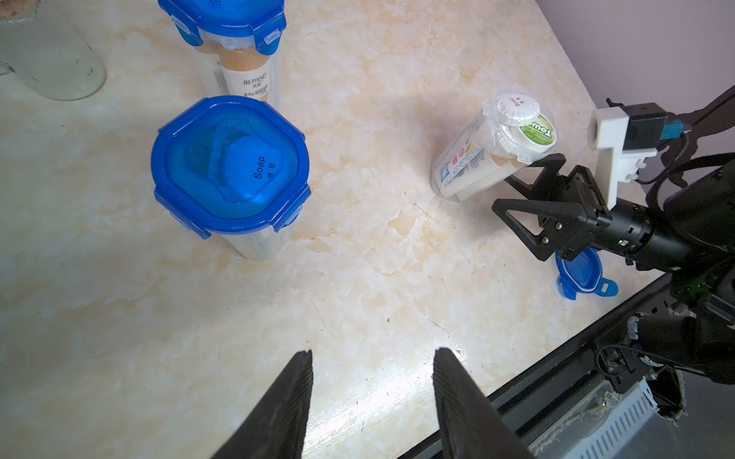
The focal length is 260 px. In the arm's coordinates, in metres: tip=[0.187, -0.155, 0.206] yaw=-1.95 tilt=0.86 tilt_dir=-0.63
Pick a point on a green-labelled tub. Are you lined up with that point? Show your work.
Green-labelled tub: pixel (537, 129)
Spot straight below the gripper: (318, 337)
Offset right in the picture ≈ 0.187 m
Offset up in the picture ≈ 0.182 m
Picture right, in the arm's axes = (cos(yaw), sin(yaw)) = (cos(-1.95), sin(-1.95)) = (-0.370, -0.929)
Picture up, in the arm's axes = (-sin(yaw), cos(yaw)) = (0.929, -0.370)
Move = offset right × picture right + offset up × picture up = 0.187 × (-0.370, -0.929) + 0.182 × (0.929, -0.370) = (0.100, -0.241) m
Goal = tip + move = (0.187, -0.155) + (0.100, -0.241) = (0.287, -0.396) m
Distance to move = √(0.100² + (-0.241)²) = 0.261 m
Lined up (within 0.02 m)? 0.261 ≥ 0.02, so no
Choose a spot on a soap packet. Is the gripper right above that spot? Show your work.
Soap packet: pixel (254, 171)
Spot straight below the gripper: (318, 337)
Offset right in the picture ≈ -0.060 m
Offset up in the picture ≈ 0.094 m
Picture right, in the arm's axes = (cos(yaw), sin(yaw)) = (cos(-1.95), sin(-1.95)) = (-0.370, -0.929)
Picture up, in the arm's axes = (-sin(yaw), cos(yaw)) = (0.929, -0.370)
Move = offset right × picture right + offset up × picture up = -0.060 × (-0.370, -0.929) + 0.094 × (0.929, -0.370) = (0.110, 0.021) m
Goal = tip + move = (0.187, -0.155) + (0.110, 0.021) = (0.297, -0.134) m
Distance to move = √(0.110² + 0.021²) = 0.112 m
Lined up (within 0.02 m)? 0.112 ≥ 0.02, so no
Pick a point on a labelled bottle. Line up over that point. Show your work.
Labelled bottle: pixel (249, 79)
Spot straight below the gripper: (318, 337)
Offset right in the picture ≈ -0.086 m
Offset up in the picture ≈ 0.206 m
Picture right, in the arm's axes = (cos(yaw), sin(yaw)) = (cos(-1.95), sin(-1.95)) = (-0.370, -0.929)
Picture up, in the arm's axes = (-sin(yaw), cos(yaw)) = (0.929, -0.370)
Move = offset right × picture right + offset up × picture up = -0.086 × (-0.370, -0.929) + 0.206 × (0.929, -0.370) = (0.223, 0.004) m
Goal = tip + move = (0.187, -0.155) + (0.223, 0.004) = (0.410, -0.151) m
Distance to move = √(0.223² + 0.004²) = 0.223 m
Lined up to begin with (within 0.02 m)? 0.223 ≥ 0.02, so no
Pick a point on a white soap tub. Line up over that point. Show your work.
White soap tub: pixel (517, 106)
Spot straight below the gripper: (318, 337)
Offset right in the picture ≈ 0.163 m
Offset up in the picture ≈ 0.198 m
Picture right, in the arm's axes = (cos(yaw), sin(yaw)) = (cos(-1.95), sin(-1.95)) = (-0.370, -0.929)
Picture up, in the arm's axes = (-sin(yaw), cos(yaw)) = (0.929, -0.370)
Move = offset right × picture right + offset up × picture up = 0.163 × (-0.370, -0.929) + 0.198 × (0.929, -0.370) = (0.124, -0.225) m
Goal = tip + move = (0.187, -0.155) + (0.124, -0.225) = (0.311, -0.380) m
Distance to move = √(0.124² + (-0.225)²) = 0.257 m
Lined up to begin with (within 0.02 m)? 0.257 ≥ 0.02, so no
